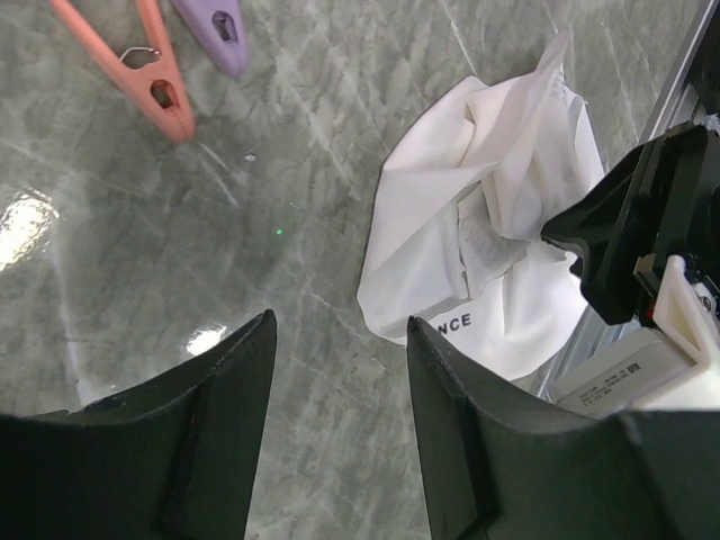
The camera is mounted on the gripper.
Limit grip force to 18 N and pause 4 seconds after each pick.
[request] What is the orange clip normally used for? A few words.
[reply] holding things together
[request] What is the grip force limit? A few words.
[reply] 18 N
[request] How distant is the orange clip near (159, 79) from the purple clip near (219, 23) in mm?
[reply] 36
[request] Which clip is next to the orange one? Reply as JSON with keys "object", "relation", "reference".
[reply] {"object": "purple clip", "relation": "next to", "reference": "orange clip"}
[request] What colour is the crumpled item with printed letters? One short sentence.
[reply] The crumpled item is white.
